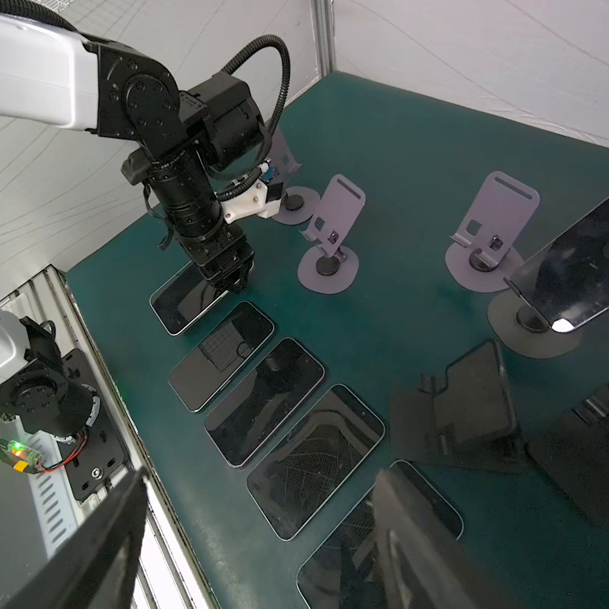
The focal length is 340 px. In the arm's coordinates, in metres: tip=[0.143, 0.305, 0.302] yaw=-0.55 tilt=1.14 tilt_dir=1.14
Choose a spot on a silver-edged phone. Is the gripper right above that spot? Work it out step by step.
Silver-edged phone: at (184, 303)
Where the gripper would land: (334, 549)
Gap right in the picture: about -0.182 m
Gap up in the picture: about 0.292 m
Picture right, in the arm's axes = (cos(yaw), sin(yaw)) = (cos(-0.55), sin(-0.55)) = (0.853, -0.523)
Picture up, in the arm's axes = (-sin(yaw), cos(yaw)) = (0.523, 0.853)
Move = gap right * picture right + gap up * picture up = -0.182 * (0.853, -0.523) + 0.292 * (0.523, 0.853) = (-0.003, 0.344) m
Target = tip + move = (0.143, 0.305) + (-0.003, 0.344) = (0.140, 0.649) m
Distance to move = sqrt((-0.003)^2 + 0.344^2) = 0.344 m
Lined up (within 0.02 m)? 0.344 >= 0.02, so no
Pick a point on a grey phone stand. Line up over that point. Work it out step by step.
Grey phone stand: at (530, 329)
Where the gripper would land: (334, 549)
Gap right in the picture: about 0.237 m
Gap up in the picture: about 0.179 m
Picture right, in the arm's axes = (cos(yaw), sin(yaw)) = (cos(-0.55), sin(-0.55)) = (0.853, -0.523)
Picture up, in the arm's axes = (-sin(yaw), cos(yaw)) = (0.523, 0.853)
Move = gap right * picture right + gap up * picture up = 0.237 * (0.853, -0.523) + 0.179 * (0.523, 0.853) = (0.296, 0.029) m
Target = tip + move = (0.143, 0.305) + (0.296, 0.029) = (0.439, 0.334) m
Distance to move = sqrt(0.296^2 + 0.029^2) = 0.297 m
Lined up before moving (within 0.02 m)? 0.297 >= 0.02, so no
